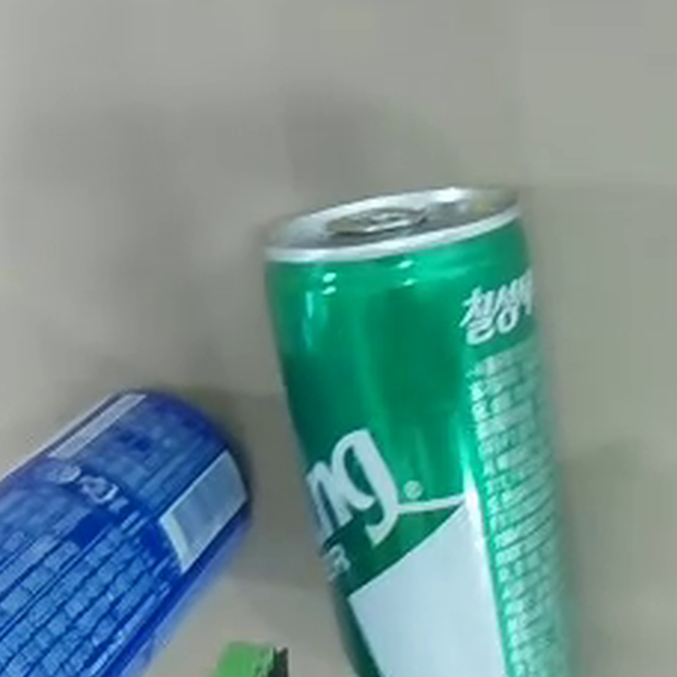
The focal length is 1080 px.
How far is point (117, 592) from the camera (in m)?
0.197
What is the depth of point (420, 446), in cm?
19.6
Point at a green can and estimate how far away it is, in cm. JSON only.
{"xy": [399, 292], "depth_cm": 18.8}
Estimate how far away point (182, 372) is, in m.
0.252
